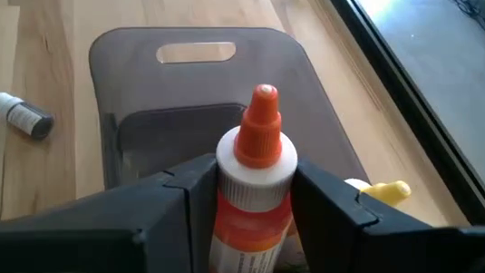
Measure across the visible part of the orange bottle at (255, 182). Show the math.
True size ≈ 2.3 cm
Edge pixels: (219, 180), (290, 184)
Size in the image = √((290 − 219)² + (184 − 180)²) = 71 px
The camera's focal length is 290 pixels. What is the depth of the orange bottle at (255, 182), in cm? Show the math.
Distance from the camera = focal length × true size / size in the image = 290 × 2.3 / 71 = 9.4 cm
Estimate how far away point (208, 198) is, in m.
0.083
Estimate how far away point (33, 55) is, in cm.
24.2
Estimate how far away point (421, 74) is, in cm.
178.3
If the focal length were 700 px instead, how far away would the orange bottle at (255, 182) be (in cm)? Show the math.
Distance from the camera = focal length × true size / size in the image = 700 × 2.3 / 71 = 22.7 cm
